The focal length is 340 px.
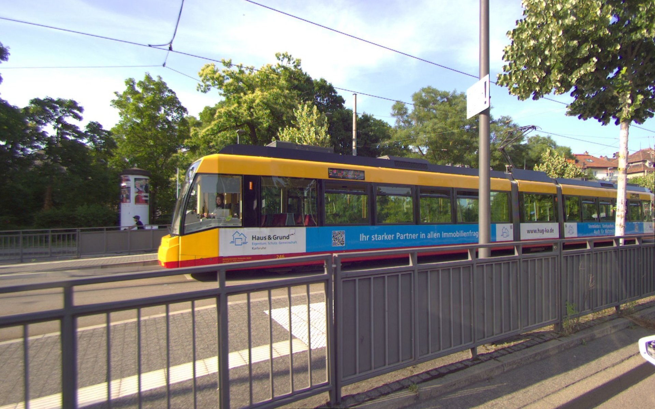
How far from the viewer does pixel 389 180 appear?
10.5 m

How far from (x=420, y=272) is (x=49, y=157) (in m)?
25.1

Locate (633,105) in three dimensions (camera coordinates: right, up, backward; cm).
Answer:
(537, 173, -595)

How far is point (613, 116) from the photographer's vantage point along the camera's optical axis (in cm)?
524

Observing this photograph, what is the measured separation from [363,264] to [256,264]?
361 cm

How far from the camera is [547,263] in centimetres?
365

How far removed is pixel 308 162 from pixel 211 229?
3011 mm

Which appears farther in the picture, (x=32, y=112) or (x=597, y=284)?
(x=32, y=112)

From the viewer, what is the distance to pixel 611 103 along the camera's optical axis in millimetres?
5057

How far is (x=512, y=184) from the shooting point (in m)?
13.9

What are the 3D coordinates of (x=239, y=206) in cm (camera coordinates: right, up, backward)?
(-219, 0, -817)

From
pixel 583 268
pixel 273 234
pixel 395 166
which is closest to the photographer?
pixel 583 268

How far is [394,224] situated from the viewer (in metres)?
10.5

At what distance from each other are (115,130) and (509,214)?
2591 cm

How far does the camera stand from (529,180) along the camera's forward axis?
14421mm

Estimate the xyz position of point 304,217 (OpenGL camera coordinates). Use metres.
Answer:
(-0.86, -0.34, -11.41)

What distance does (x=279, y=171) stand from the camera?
865 cm

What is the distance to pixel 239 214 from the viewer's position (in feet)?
27.3

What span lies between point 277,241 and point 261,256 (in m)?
0.54

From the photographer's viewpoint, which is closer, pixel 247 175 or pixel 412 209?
pixel 247 175

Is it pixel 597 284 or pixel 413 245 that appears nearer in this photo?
pixel 597 284

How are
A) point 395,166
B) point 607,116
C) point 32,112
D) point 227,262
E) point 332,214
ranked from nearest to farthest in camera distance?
point 607,116 → point 227,262 → point 332,214 → point 395,166 → point 32,112

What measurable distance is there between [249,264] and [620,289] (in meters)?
6.97
